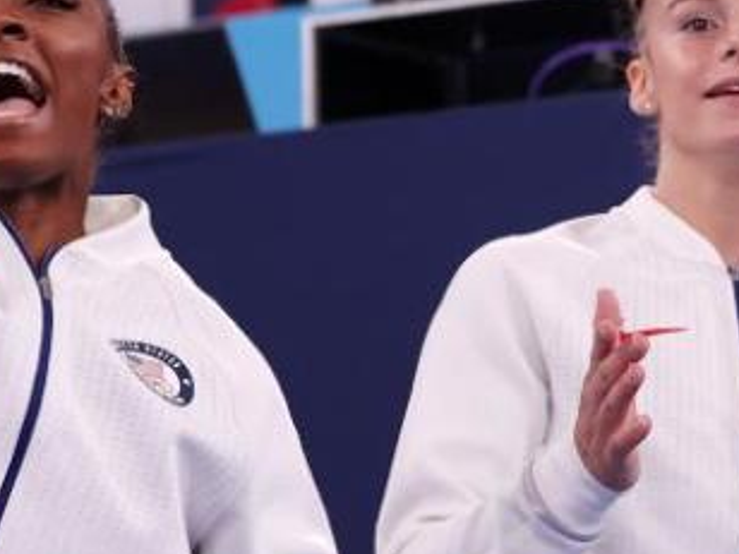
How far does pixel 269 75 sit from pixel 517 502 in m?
2.79

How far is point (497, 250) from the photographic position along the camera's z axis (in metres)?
2.81

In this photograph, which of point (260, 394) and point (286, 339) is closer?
point (260, 394)

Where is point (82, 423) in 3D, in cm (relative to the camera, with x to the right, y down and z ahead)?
(-25, 13, 215)

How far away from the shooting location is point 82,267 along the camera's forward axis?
7.47 feet

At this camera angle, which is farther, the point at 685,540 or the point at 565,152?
the point at 565,152

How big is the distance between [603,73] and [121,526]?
7.49ft

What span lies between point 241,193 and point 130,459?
1974 millimetres

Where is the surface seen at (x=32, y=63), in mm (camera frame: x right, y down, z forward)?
(-317, -201, 2293)

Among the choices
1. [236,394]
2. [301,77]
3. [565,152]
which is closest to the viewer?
[236,394]

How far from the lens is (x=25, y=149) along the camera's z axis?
2.26 metres

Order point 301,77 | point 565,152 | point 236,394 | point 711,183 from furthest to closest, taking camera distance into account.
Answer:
point 301,77 > point 565,152 > point 711,183 > point 236,394

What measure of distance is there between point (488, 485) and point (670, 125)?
50cm

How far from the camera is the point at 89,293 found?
2.26 metres

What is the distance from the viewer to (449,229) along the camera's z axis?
13.1 feet

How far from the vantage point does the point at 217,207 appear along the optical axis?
4.15 m

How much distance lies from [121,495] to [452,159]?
6.22 ft

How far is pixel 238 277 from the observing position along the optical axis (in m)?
4.13

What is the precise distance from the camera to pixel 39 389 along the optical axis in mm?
2152

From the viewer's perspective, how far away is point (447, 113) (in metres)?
3.98

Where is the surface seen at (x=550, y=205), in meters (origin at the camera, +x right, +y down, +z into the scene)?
(0.28, -0.11, 3.92)

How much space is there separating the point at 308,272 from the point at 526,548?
165 centimetres
